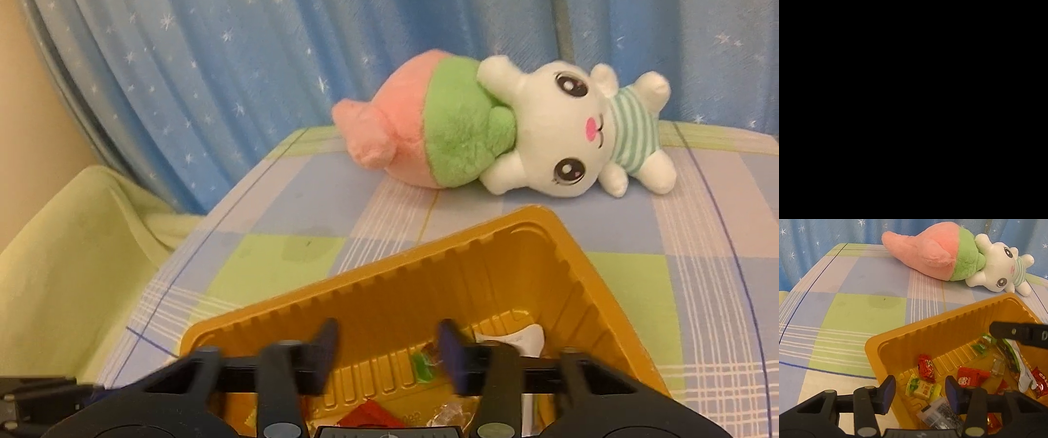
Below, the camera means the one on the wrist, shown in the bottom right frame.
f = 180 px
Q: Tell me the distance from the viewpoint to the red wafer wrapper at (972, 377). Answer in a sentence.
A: Its depth is about 238 millimetres.
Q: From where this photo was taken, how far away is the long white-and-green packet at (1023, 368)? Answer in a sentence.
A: I'd say 246 millimetres.
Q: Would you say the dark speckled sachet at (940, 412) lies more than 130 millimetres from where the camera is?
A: Yes.
